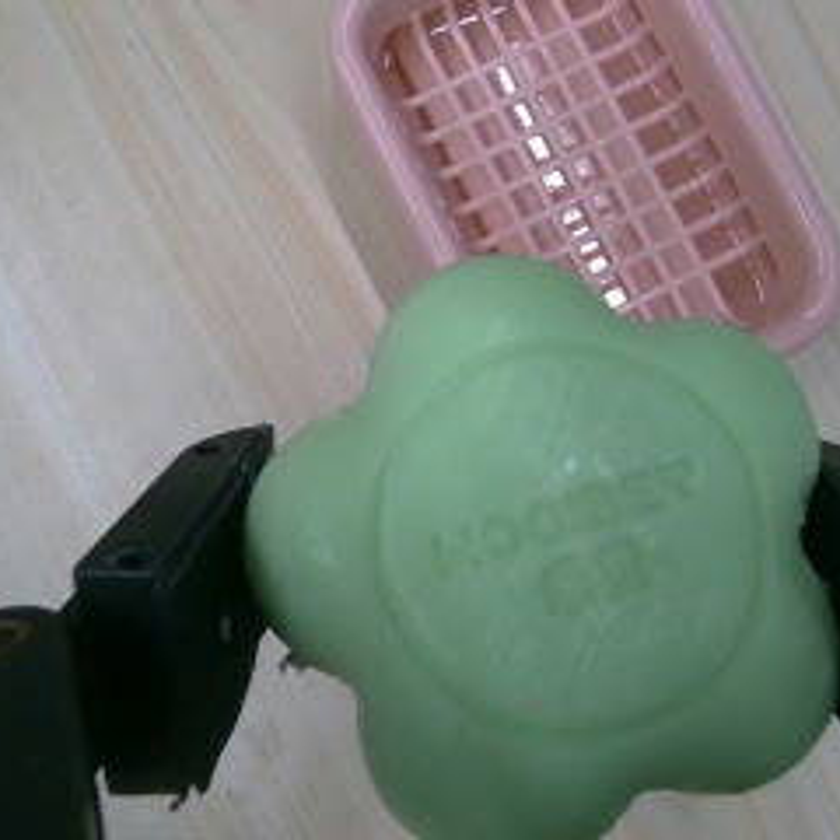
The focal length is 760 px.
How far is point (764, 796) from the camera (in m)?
0.196
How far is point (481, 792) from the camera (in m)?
0.068
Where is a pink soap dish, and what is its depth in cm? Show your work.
Position in the image: (600, 155)
Opposite edges: (393, 176), (803, 176)
Size in the image = 803 - 393 = 410 px
Actual size: about 9.3 cm
Depth = focal length * actual size / size in the image = 760 * 9.3 / 410 = 17.2 cm
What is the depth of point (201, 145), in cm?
20.1
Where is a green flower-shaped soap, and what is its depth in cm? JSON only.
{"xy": [547, 565], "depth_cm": 6.8}
